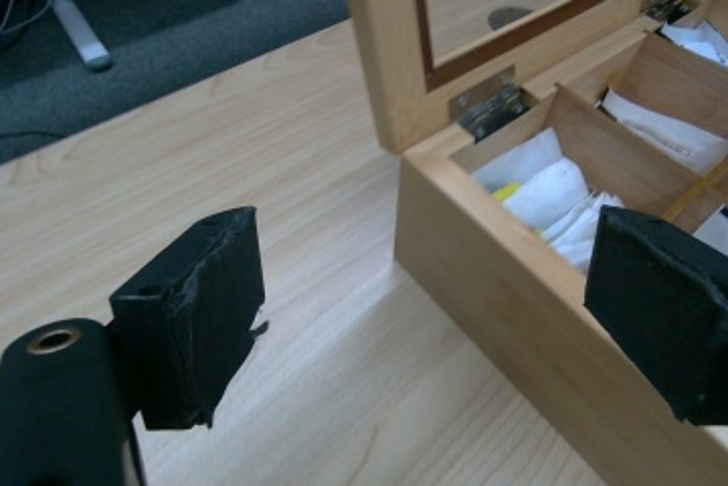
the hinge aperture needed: 1.9 centimeters
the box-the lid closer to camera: the lid
